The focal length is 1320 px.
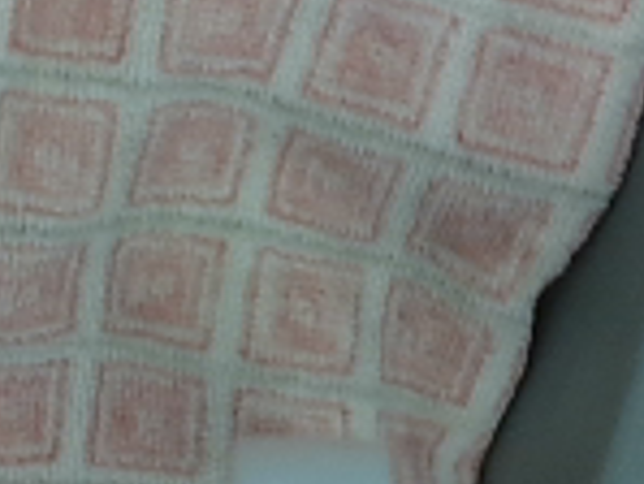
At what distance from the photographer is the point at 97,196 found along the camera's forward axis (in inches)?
7.47

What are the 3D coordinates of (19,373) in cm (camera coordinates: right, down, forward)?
(-4.6, 2.0, 19.8)

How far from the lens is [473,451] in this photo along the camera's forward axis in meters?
0.22

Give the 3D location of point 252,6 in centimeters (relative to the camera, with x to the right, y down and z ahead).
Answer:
(-1.0, -3.3, 18.3)

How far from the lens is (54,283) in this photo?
0.634 feet

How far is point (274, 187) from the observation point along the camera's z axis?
19.7 centimetres

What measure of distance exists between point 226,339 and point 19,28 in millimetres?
56

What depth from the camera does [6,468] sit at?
0.20m

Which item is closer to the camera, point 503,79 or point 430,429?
point 503,79

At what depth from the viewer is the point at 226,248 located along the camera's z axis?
0.20m

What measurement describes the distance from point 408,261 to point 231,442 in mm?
39

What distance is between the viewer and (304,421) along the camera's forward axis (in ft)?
0.66

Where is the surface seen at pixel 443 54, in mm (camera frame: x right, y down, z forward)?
(17, -26, 188)

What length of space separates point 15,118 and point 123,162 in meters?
0.02

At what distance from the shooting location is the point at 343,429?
20.2 centimetres

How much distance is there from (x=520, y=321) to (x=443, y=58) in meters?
0.04

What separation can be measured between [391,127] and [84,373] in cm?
6.0

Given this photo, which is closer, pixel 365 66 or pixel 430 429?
pixel 365 66

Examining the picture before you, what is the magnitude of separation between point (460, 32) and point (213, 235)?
4.6 cm

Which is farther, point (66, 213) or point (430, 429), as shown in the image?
point (430, 429)

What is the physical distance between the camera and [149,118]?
7.38 inches
